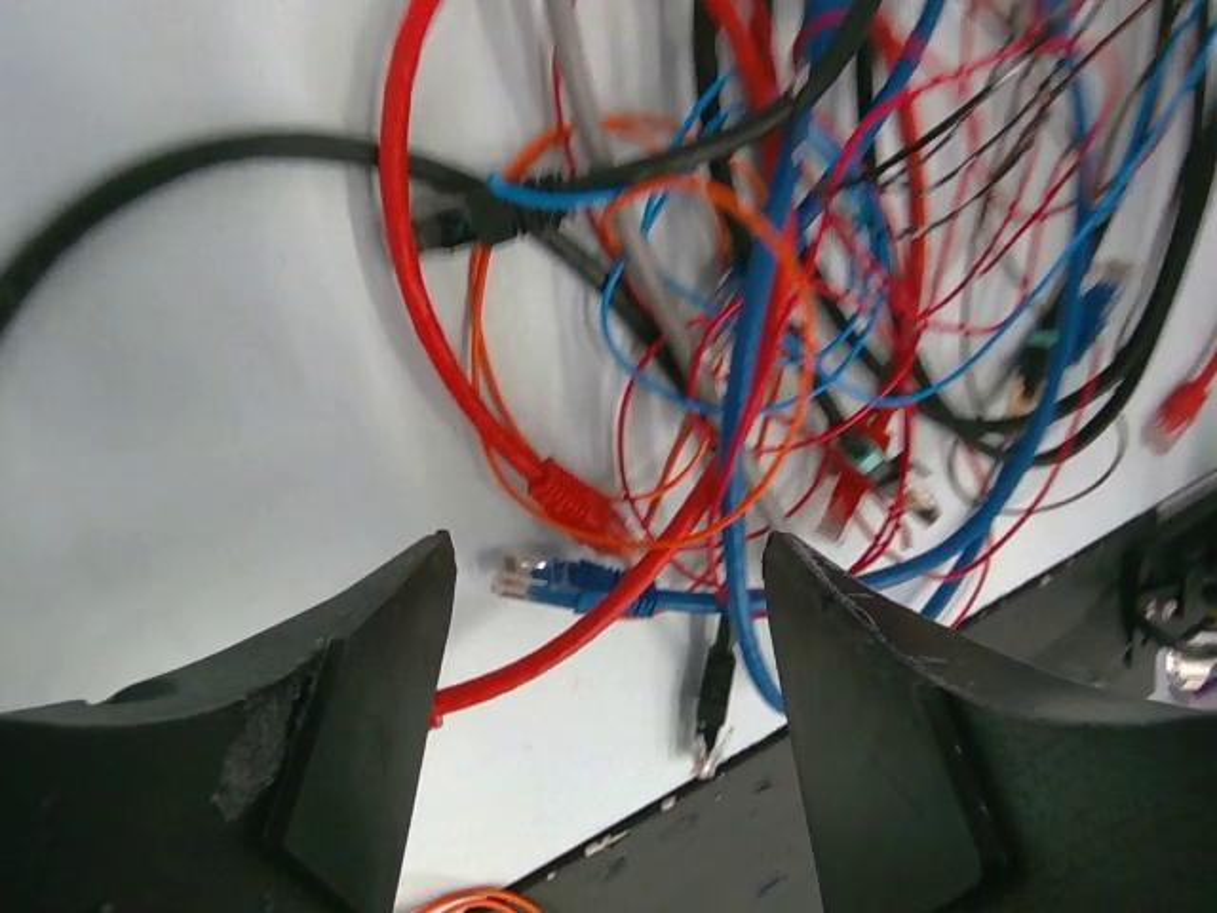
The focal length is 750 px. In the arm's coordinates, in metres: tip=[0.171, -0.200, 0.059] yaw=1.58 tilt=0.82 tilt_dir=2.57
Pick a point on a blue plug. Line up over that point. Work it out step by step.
Blue plug: pixel (552, 581)
Where the gripper would land: (513, 496)
Offset right in the picture ~ 0.008 m
Offset up in the picture ~ -0.023 m
Picture right, in the arm's axes = (cos(yaw), sin(yaw)) = (cos(1.58), sin(1.58)) = (-0.009, 1.000)
Picture up, in the arm's axes = (-sin(yaw), cos(yaw)) = (-1.000, -0.009)
Move = offset right * picture right + offset up * picture up = 0.008 * (-0.009, 1.000) + (-0.023) * (-1.000, -0.009) = (0.023, 0.008) m
Goal = tip + move = (0.171, -0.200) + (0.023, 0.008) = (0.194, -0.192) m
Distance to move = sqrt(0.023**2 + 0.008**2) = 0.024 m
Lined up before moving (within 0.02 m)? 0.024 >= 0.02, so no
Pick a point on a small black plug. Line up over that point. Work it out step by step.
Small black plug: pixel (715, 685)
Where the gripper would land: (513, 496)
Offset right in the picture ~ 0.063 m
Offset up in the picture ~ -0.071 m
Picture right, in the arm's axes = (cos(yaw), sin(yaw)) = (cos(1.58), sin(1.58)) = (-0.009, 1.000)
Picture up, in the arm's axes = (-sin(yaw), cos(yaw)) = (-1.000, -0.009)
Move = offset right * picture right + offset up * picture up = 0.063 * (-0.009, 1.000) + (-0.071) * (-1.000, -0.009) = (0.070, 0.064) m
Goal = tip + move = (0.171, -0.200) + (0.070, 0.064) = (0.241, -0.136) m
Distance to move = sqrt(0.070**2 + 0.064**2) = 0.095 m
Lined up before moving (within 0.02 m)? 0.095 >= 0.02, so no
